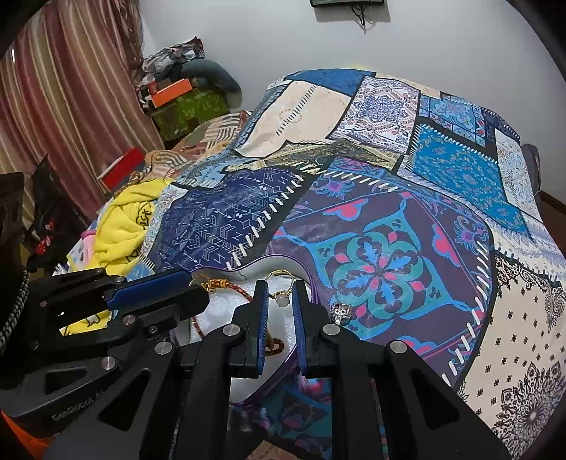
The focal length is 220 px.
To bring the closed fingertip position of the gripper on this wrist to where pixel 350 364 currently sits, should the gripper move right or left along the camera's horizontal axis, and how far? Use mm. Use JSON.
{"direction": "right", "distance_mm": 23}

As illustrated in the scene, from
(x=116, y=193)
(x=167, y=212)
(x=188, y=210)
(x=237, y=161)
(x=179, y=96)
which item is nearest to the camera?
(x=188, y=210)

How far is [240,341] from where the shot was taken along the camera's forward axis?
2.90 inches

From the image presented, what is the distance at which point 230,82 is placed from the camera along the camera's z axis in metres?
1.281

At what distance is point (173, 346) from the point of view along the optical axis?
0.065 m

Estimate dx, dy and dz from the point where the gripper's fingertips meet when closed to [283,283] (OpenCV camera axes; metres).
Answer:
(0.004, -0.003, 0.014)

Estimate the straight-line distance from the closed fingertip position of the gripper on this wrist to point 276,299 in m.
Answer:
0.007

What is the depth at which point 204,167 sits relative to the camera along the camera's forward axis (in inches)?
14.01

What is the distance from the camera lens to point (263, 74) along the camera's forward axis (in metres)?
1.217

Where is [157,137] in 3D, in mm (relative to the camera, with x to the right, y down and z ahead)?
(-961, -780, 1462)

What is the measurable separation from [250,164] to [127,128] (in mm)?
1642

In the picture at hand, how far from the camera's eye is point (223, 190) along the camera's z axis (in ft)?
0.841

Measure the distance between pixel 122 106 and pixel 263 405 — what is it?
1946 millimetres

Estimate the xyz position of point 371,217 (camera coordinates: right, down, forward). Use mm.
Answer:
(80, -14, 171)

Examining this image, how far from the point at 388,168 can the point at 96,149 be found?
6.102 feet

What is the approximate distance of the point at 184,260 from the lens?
7.89 inches

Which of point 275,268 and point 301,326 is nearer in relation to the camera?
point 301,326

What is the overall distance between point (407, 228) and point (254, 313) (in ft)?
0.451

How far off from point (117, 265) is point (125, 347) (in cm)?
37.7

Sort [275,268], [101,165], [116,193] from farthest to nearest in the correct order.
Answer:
[101,165], [116,193], [275,268]

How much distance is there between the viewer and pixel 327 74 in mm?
490

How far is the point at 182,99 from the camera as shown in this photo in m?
1.149

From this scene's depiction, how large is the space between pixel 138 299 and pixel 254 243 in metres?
0.109

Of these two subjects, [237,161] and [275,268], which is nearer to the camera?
[275,268]

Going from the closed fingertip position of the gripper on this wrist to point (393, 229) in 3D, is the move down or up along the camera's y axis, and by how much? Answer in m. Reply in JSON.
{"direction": "up", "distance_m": 0.040}

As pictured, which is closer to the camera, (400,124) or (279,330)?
(279,330)

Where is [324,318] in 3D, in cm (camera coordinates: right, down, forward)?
(2.1, 3.6, 8.7)
